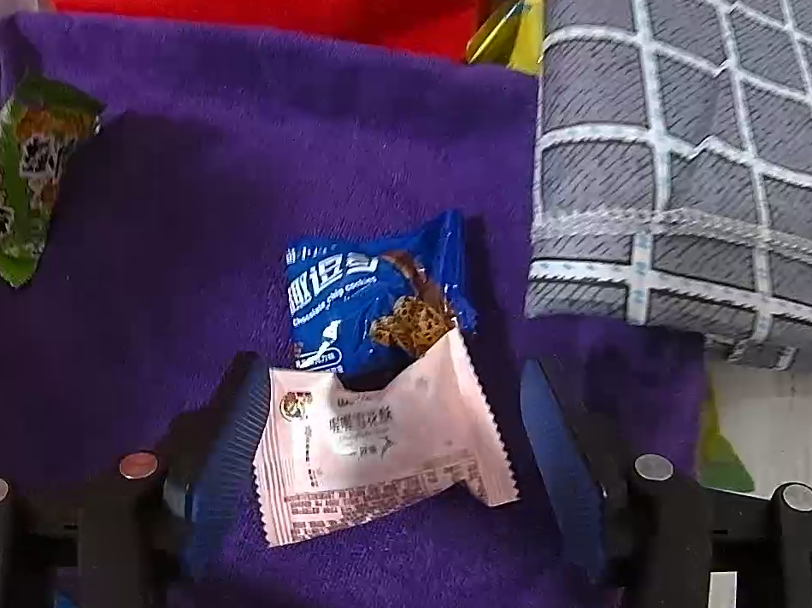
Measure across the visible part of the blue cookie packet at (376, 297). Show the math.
Real span ≈ 5.7 cm
Endpoints: (290, 314), (465, 280)
Span in pixels = √((465 − 290)² + (314 − 280)²) = 178 px
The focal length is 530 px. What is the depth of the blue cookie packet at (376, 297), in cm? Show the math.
Distance = focal length × real span ÷ span in pixels = 530 × 5.7 ÷ 178 = 17.0 cm
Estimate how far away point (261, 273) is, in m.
0.18
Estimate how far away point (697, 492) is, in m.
0.06
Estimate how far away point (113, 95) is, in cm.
22.1
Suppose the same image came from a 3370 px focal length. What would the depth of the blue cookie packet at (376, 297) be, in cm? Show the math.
Distance = focal length × real span ÷ span in pixels = 3370 × 5.7 ÷ 178 = 107.9 cm
